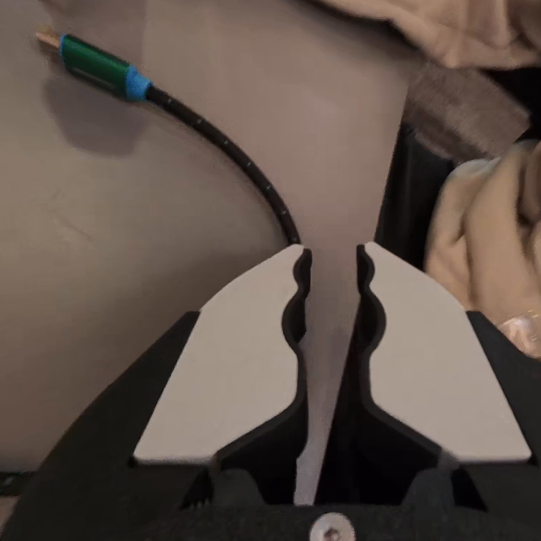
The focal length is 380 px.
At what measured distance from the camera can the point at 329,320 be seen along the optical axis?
18.9cm

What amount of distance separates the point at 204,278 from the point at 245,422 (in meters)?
0.112

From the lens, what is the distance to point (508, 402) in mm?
63

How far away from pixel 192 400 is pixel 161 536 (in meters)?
0.025

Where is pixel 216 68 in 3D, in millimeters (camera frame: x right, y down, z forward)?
(-25, -109, 214)

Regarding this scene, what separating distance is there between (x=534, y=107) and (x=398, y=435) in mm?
382

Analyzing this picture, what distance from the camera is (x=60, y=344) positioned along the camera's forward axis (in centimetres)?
15.2

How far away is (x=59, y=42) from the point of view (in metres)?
0.179

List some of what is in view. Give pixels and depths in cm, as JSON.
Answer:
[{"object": "grey table", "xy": [35, 265], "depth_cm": 15.9}]

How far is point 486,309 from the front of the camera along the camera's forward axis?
24.1 centimetres

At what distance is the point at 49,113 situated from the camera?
0.585 ft

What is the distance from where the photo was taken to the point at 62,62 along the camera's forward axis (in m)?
0.187

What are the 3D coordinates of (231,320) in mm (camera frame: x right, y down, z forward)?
(-8, 12, 94)

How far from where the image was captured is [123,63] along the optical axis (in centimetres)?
17.2
